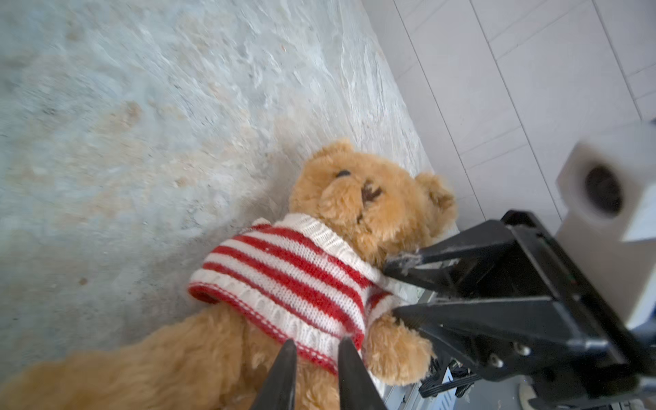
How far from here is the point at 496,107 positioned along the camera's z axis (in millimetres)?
491

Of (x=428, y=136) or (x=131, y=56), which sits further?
(x=428, y=136)

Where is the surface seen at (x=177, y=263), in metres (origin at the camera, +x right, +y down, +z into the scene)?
(-0.106, 0.032, 0.175)

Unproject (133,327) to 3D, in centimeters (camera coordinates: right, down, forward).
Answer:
(-12.0, 6.6, 15.0)

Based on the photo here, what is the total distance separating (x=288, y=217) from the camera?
17.3cm

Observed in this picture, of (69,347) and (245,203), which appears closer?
(69,347)

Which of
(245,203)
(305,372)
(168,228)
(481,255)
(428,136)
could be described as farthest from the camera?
(428,136)

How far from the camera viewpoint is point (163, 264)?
16.9 centimetres

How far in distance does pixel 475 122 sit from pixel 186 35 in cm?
57.4

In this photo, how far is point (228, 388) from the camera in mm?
110

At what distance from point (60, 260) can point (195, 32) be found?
229 millimetres

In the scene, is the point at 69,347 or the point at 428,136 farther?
the point at 428,136

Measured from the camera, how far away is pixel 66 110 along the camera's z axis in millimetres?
157

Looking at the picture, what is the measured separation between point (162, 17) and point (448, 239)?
0.31m

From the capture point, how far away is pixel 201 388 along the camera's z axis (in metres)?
0.11

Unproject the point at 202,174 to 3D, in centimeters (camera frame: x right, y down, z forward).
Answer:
(-10.1, -3.7, 20.4)

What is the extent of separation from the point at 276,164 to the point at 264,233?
0.12m

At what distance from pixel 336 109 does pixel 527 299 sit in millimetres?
323

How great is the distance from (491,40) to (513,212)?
508 millimetres

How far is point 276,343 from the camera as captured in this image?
0.399ft

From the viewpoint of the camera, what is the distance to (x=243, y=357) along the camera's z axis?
119 millimetres

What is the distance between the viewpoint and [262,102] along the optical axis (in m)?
0.27

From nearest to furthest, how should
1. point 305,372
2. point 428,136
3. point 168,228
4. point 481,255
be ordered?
point 305,372, point 481,255, point 168,228, point 428,136
